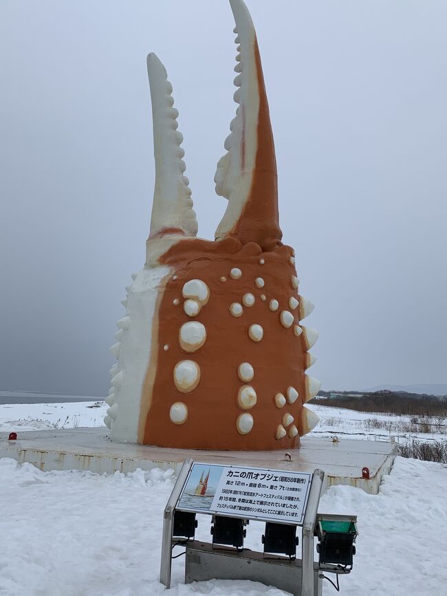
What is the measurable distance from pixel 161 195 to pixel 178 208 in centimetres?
44

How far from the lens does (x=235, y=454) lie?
266 inches

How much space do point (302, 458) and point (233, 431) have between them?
1.05 m

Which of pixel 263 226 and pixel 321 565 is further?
pixel 263 226

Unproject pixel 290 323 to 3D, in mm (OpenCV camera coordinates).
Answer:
(1068, 405, 8008)

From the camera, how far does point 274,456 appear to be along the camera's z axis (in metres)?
6.69

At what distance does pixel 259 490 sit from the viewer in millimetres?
2766

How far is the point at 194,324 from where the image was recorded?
7355mm

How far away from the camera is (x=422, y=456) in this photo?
1091 centimetres

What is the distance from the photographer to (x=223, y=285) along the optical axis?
7.72 meters

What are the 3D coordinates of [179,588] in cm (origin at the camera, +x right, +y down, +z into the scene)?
(-24, 159, 276)

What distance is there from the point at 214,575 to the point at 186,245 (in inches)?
231

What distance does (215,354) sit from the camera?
7340 mm

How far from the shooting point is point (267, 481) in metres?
2.79

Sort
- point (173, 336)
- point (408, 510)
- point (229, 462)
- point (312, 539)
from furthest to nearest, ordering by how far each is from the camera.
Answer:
1. point (173, 336)
2. point (229, 462)
3. point (408, 510)
4. point (312, 539)

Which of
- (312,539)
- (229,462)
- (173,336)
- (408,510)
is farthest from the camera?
(173,336)

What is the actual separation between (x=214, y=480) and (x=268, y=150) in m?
6.71

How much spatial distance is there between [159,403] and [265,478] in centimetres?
468

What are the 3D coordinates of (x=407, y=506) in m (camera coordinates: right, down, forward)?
(1.79, 2.03, 4.90)

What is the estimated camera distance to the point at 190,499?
283cm

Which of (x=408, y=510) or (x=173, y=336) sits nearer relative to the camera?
(x=408, y=510)

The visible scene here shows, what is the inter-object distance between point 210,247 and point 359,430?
1475cm
